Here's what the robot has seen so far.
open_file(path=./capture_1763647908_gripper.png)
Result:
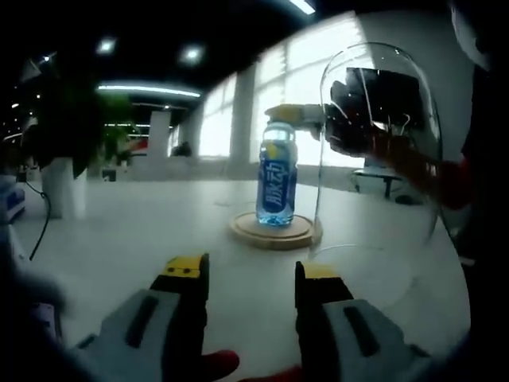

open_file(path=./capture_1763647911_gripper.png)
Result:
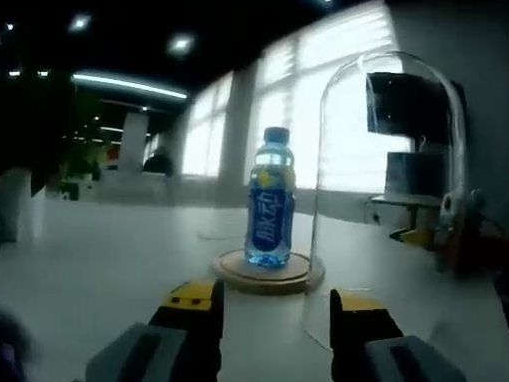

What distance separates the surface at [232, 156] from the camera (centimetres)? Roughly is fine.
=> About 270 cm.
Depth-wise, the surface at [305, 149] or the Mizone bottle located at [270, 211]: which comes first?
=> The Mizone bottle located at [270, 211].
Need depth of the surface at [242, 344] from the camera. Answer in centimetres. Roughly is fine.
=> About 15 cm.
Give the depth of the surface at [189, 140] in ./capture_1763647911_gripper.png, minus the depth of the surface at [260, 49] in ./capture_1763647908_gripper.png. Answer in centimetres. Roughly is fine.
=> 173 cm.
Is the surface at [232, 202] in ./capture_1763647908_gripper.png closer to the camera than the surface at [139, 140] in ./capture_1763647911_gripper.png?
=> Yep.
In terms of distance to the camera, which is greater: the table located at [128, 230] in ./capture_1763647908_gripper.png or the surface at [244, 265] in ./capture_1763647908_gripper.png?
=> The table located at [128, 230] in ./capture_1763647908_gripper.png.
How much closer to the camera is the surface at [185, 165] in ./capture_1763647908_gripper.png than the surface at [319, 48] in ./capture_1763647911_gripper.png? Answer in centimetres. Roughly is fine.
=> 71 cm.
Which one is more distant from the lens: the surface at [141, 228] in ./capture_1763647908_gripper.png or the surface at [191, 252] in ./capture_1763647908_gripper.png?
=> The surface at [141, 228] in ./capture_1763647908_gripper.png.
